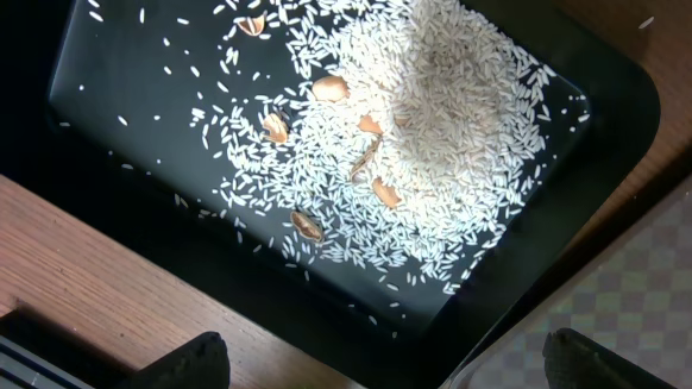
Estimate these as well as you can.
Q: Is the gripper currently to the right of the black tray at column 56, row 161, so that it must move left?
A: yes
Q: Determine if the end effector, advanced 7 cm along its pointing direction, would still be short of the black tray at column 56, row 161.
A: yes
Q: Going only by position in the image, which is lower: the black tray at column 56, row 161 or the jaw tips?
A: the jaw tips
